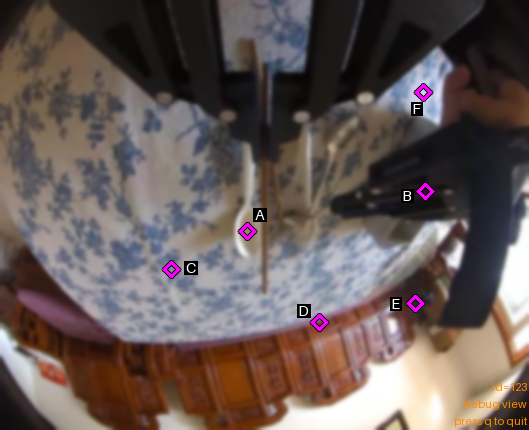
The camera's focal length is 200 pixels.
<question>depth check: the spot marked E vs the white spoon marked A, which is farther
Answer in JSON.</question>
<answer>{"result": "spot marked E"}</answer>
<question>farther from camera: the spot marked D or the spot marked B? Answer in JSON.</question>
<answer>{"result": "spot marked D"}</answer>
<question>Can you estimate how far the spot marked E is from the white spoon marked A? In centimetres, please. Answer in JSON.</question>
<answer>{"result_cm": 220.8}</answer>
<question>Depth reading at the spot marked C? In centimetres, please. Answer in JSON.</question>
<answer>{"result_cm": 24.8}</answer>
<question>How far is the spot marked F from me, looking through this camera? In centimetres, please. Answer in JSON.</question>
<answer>{"result_cm": 17.2}</answer>
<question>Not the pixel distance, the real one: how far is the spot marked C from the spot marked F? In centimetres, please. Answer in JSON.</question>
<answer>{"result_cm": 41.2}</answer>
